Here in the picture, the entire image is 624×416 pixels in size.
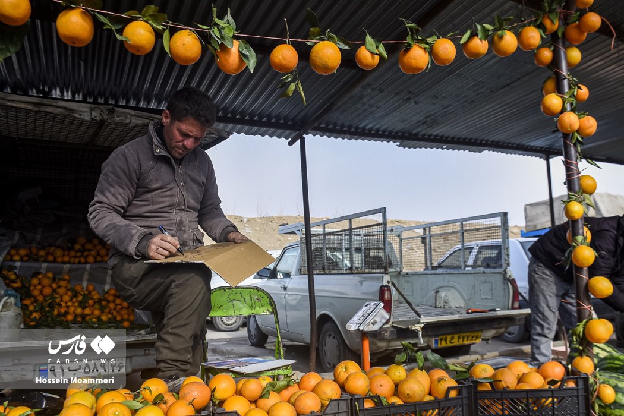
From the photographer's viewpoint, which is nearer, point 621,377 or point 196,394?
point 196,394

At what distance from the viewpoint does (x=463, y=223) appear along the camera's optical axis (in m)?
7.95

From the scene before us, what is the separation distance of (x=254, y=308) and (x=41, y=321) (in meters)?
2.81

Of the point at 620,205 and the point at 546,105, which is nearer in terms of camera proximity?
the point at 546,105

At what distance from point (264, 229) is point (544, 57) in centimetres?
4237

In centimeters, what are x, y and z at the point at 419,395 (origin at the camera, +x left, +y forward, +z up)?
(-45, 190, -78)

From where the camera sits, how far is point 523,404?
1.82 m

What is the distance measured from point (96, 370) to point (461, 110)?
205 inches

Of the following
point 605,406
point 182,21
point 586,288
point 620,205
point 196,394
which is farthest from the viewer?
point 620,205

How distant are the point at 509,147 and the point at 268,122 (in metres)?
4.67

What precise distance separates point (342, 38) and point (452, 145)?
611 centimetres

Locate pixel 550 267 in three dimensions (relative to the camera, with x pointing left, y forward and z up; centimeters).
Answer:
(-265, 509, -66)

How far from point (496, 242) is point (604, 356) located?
4967mm

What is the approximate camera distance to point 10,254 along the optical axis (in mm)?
5598

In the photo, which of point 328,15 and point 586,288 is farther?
point 328,15

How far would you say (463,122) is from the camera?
666 centimetres

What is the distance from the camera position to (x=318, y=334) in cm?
696

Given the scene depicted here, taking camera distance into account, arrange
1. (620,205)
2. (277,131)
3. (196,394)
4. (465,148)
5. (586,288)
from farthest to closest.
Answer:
(620,205)
(465,148)
(277,131)
(586,288)
(196,394)

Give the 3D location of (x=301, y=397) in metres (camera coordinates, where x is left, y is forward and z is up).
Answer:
(0.04, 1.78, -0.74)

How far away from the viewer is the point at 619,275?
169 inches

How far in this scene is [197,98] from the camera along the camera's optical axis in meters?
2.79

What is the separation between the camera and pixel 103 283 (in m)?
5.85

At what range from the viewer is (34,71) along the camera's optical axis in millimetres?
4359
